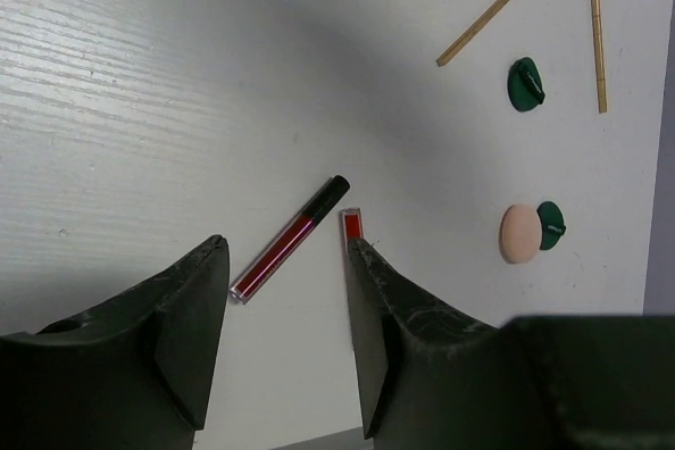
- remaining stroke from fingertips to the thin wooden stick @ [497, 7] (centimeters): 30.6
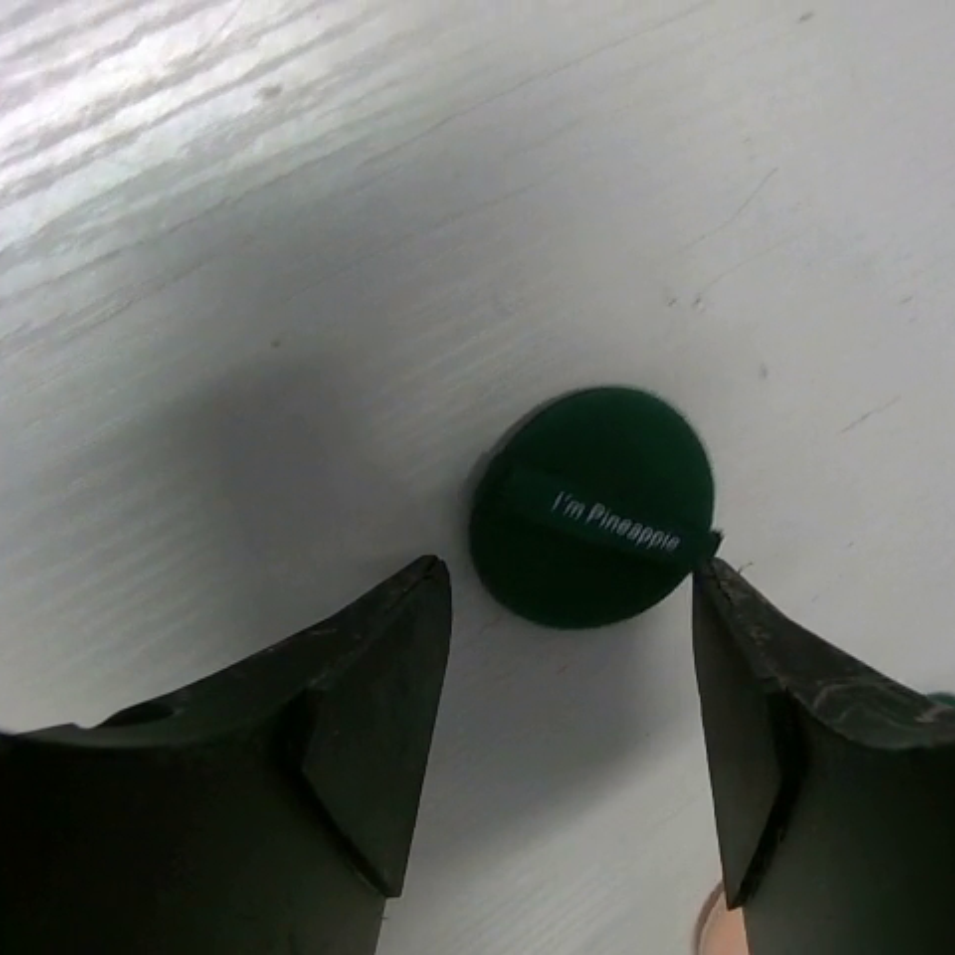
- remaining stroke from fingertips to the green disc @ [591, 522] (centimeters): 0.9
